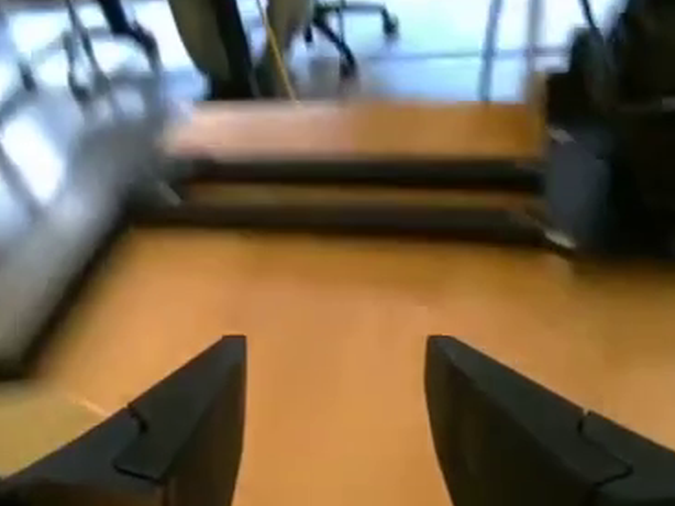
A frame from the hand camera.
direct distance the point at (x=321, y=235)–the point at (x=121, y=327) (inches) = 5.9
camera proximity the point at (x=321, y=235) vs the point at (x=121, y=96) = point at (x=321, y=235)
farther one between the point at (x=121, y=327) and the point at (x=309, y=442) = point at (x=121, y=327)
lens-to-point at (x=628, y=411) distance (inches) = 11.6
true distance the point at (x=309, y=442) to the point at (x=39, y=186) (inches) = 85.5
